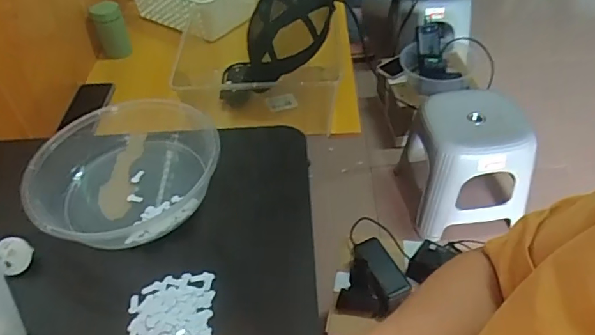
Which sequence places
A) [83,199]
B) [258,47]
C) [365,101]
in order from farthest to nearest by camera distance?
[365,101] > [258,47] > [83,199]

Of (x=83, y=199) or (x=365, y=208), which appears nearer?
(x=83, y=199)

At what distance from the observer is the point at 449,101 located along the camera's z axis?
1.32m

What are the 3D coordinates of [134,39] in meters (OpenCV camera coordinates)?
(-0.398, -0.313, 1.193)

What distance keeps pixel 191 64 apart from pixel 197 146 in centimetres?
69.4

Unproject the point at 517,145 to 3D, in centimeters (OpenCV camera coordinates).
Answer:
(53.0, -5.3, 117.8)

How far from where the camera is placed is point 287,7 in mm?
952

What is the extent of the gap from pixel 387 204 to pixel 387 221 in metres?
0.05

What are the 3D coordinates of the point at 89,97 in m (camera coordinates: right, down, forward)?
(-0.469, -0.157, 1.100)

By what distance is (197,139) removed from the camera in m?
0.56

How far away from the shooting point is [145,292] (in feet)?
1.40

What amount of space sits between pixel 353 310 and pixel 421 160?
0.77m

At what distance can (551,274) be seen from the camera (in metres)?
0.27

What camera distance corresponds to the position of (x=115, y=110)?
0.54 m

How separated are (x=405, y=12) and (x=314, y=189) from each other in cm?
74.1

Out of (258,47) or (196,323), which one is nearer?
(196,323)

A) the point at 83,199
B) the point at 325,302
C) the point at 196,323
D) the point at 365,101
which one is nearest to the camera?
the point at 196,323

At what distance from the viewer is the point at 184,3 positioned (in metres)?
1.14

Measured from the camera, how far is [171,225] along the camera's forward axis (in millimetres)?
464

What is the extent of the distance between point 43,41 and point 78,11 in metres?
0.13

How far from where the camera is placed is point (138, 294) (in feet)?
1.39

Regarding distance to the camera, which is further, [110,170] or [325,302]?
[325,302]

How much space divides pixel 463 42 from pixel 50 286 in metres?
1.43
